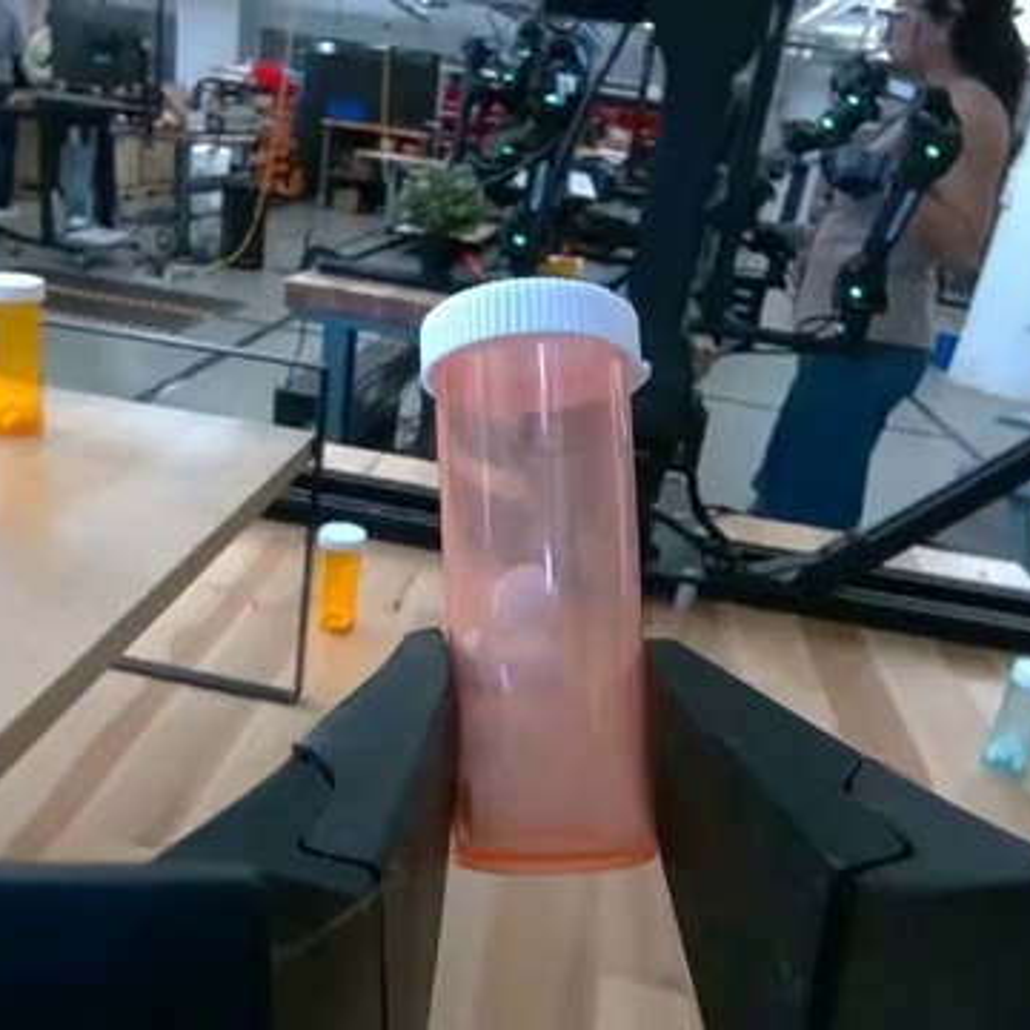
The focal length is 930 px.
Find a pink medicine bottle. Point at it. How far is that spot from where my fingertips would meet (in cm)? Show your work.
Where the fingertips would meet: pixel (563, 684), depth ≈ 11.0 cm
Pink medicine bottle: pixel (536, 605), depth ≈ 9.9 cm
Ahead = object depth - fingertip depth = 9.9 - 11.0 = -1.1 cm
Right of the fingertips ≈ -0.4 cm
Down from the fingertips ≈ -1.0 cm
Straight-line distance = √(ahead² + right² + down²) = √((-1.1)² + (-0.4)² + (-1.0)²) = 1.5 cm
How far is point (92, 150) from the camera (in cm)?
488.5
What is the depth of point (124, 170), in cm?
496.1
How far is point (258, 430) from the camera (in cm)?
42.7
